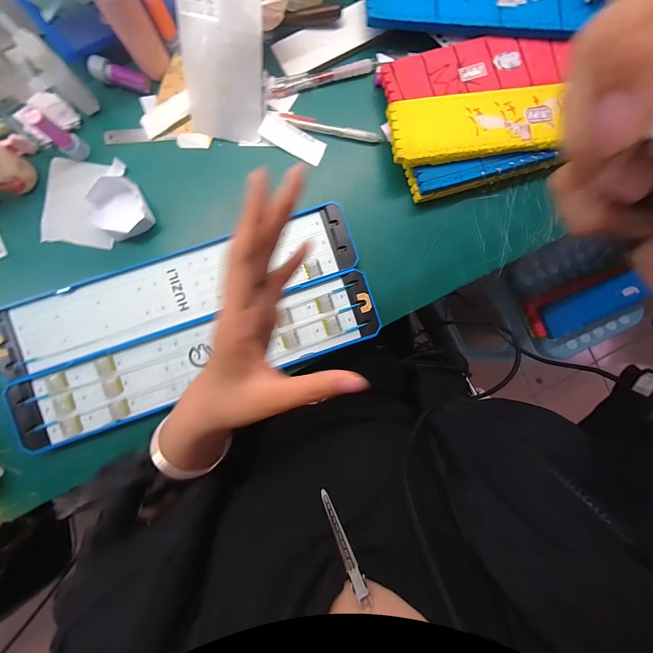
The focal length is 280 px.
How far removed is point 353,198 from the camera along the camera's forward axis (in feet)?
1.21

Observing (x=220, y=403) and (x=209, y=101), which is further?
(x=209, y=101)

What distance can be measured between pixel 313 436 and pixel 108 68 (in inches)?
19.77

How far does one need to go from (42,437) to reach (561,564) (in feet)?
1.63

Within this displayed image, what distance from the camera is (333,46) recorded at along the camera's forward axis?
1.151 feet

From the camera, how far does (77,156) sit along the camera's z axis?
1.116ft

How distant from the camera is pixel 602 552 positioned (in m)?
0.15

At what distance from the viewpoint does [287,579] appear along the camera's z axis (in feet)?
0.64

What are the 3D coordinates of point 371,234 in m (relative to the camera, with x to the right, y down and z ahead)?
(0.060, -0.123, 0.372)

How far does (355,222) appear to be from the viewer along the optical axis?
1.215 feet

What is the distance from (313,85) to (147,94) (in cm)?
20.6

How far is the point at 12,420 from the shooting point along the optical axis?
33.3 centimetres

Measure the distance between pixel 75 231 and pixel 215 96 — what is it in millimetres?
255

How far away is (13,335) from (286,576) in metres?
0.41

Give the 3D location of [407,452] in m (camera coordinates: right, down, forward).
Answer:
(0.073, 0.114, 0.252)

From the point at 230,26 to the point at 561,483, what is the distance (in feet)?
1.59

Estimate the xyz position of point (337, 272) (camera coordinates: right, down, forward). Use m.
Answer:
(0.014, -0.068, 0.353)

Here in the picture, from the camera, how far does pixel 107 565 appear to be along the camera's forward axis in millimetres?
224

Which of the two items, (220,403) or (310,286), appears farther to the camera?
(310,286)

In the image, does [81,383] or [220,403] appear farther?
[81,383]

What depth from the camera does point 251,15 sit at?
28.1 cm
